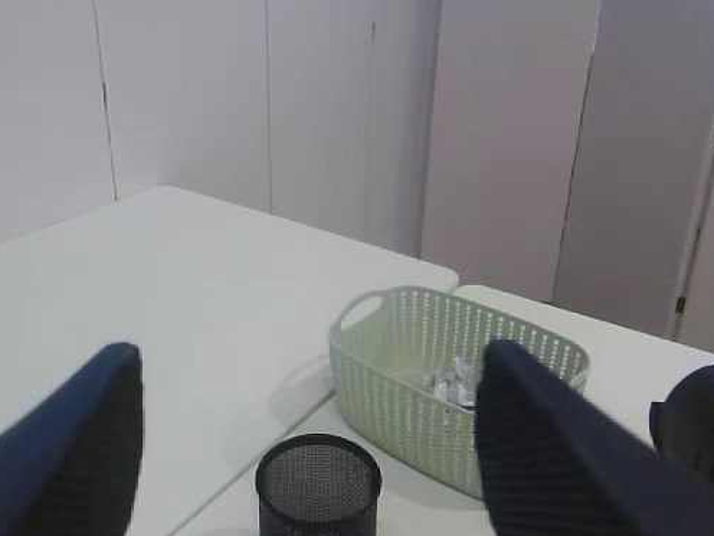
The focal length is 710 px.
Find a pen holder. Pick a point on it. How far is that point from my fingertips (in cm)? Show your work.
Where the fingertips would meet: pixel (310, 394), depth: about 12.0 cm
Pen holder: pixel (318, 505), depth: about 53.4 cm
Forward = object depth - fingertip depth = 53.4 - 12.0 = 41.4 cm
Right of the fingertips: about 1.4 cm
Down from the fingertips: about 19.1 cm
Distance = sqrt(forward^2 + right^2 + down^2) = sqrt(41.4^2 + 1.4^2 + 19.1^2) = 45.6 cm
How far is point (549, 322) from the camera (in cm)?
88.8
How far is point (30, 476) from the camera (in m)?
0.078
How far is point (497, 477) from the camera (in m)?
0.109
